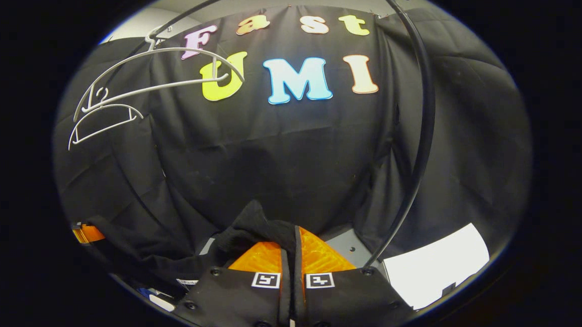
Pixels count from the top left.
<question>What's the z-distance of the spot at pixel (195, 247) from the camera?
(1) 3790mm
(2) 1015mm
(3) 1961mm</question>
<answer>2</answer>
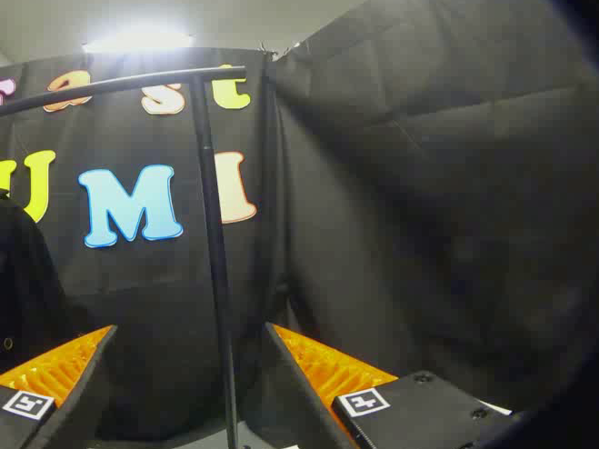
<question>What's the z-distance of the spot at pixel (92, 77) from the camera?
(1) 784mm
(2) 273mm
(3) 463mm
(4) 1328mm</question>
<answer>1</answer>
